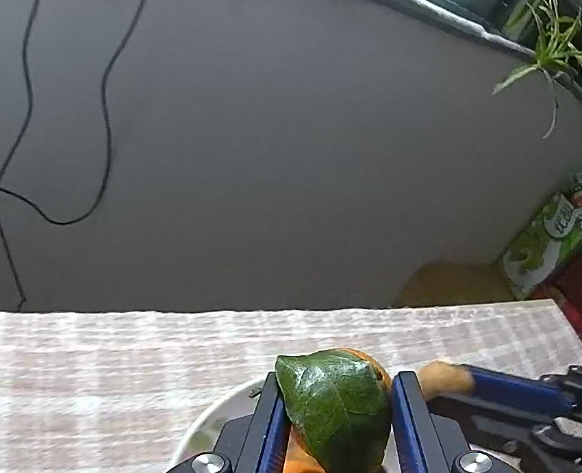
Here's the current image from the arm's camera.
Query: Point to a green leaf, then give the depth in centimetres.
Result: (339, 413), 10 centimeters
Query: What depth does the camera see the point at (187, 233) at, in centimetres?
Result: roughly 57 centimeters
